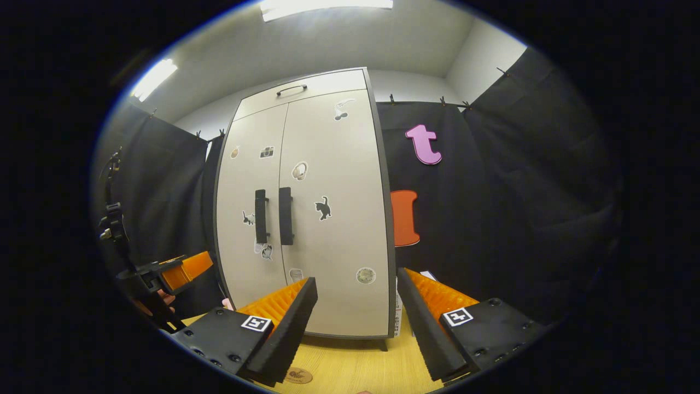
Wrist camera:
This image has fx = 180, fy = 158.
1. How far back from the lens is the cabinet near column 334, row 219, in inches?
around 14.2 inches
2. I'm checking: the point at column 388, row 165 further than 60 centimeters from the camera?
yes
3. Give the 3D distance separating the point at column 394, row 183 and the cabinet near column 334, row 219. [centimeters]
around 55.1 centimeters
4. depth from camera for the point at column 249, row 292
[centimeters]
around 36.5 centimeters
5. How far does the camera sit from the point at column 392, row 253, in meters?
around 0.341 meters
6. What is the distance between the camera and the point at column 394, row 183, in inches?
around 32.9 inches
